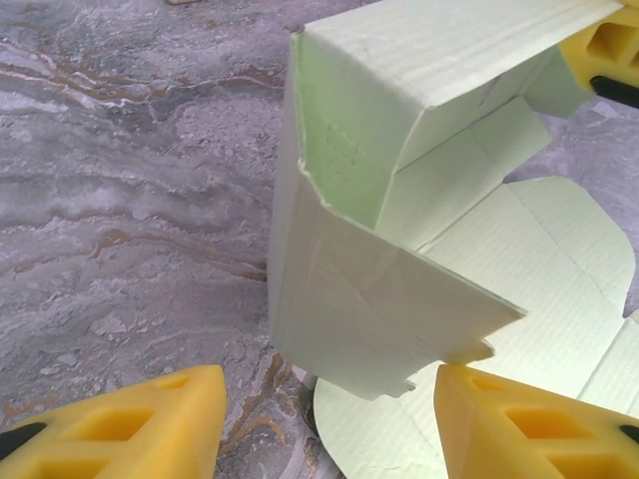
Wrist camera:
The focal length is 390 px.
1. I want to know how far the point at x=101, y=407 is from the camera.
70 mm
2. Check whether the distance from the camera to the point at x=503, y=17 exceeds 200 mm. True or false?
False
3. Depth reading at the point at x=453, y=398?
80 mm
